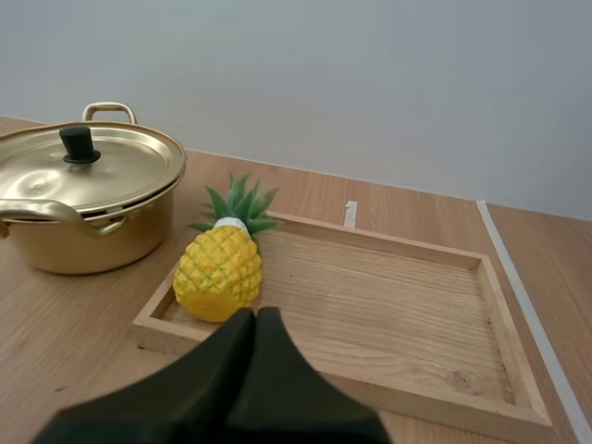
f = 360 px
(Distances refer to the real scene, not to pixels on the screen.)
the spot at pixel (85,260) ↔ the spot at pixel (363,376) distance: 22.5 cm
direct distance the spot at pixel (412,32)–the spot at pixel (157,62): 30.3 cm
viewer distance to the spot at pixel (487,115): 40.5 cm
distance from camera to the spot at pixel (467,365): 25.1 cm
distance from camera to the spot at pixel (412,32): 37.2 cm
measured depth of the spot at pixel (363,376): 22.2 cm
